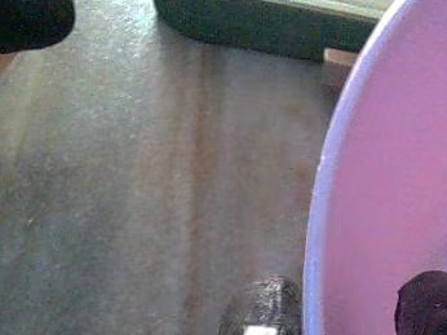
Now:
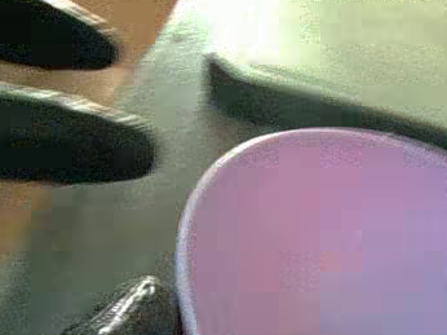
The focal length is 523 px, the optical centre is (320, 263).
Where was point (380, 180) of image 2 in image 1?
hidden
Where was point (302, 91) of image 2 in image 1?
out of view
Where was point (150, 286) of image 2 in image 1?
on the gripper
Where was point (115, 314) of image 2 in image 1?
on the gripper
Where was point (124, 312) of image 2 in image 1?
on the gripper
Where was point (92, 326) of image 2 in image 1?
on the gripper
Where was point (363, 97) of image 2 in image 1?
out of view
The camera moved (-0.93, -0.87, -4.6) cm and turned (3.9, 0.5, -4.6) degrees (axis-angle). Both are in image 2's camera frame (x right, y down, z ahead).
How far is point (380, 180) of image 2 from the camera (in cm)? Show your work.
Same point in image 1: hidden, so can't triangulate
Estimated depth ~ 17.4 cm
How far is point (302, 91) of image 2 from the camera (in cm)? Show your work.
Same point in image 1: out of view, so can't triangulate
Estimated depth ~ 26.7 cm
